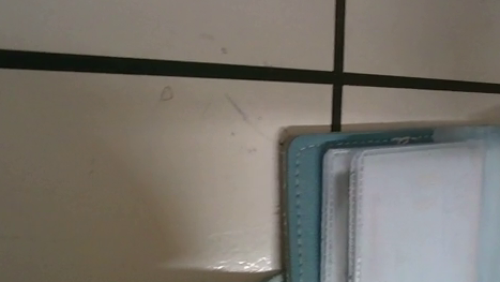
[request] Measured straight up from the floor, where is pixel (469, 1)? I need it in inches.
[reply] 0
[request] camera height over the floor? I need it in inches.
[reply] 4
